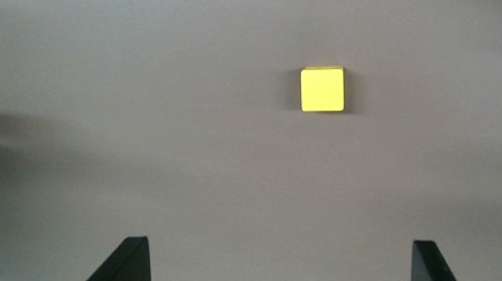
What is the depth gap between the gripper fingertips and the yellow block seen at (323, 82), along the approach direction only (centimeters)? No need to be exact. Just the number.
37
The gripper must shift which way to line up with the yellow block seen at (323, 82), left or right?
right
